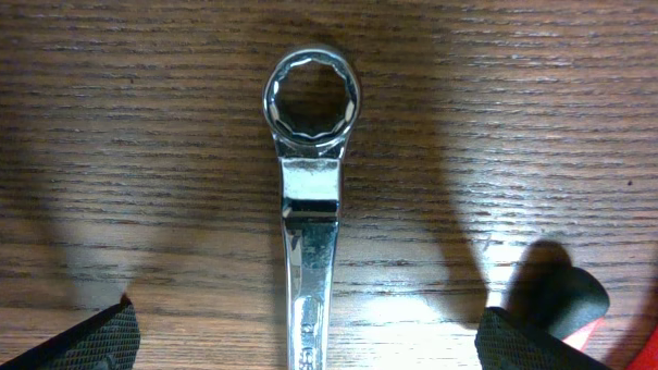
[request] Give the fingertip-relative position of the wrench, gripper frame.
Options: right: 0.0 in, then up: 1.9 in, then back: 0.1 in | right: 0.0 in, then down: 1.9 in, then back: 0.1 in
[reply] right: 0.0 in, then up: 1.9 in, then back: 0.1 in
